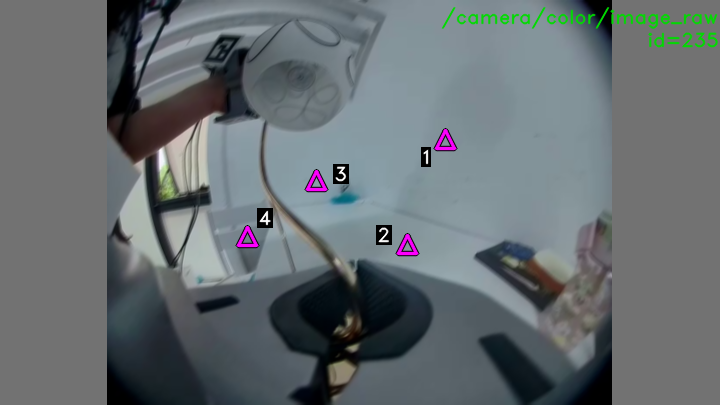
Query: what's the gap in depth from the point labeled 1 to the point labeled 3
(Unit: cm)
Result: 48.1 cm
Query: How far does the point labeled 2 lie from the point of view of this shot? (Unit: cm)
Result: 34.5 cm
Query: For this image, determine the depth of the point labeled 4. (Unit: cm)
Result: 60.1 cm
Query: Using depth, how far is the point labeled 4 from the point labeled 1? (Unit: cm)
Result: 105.8 cm
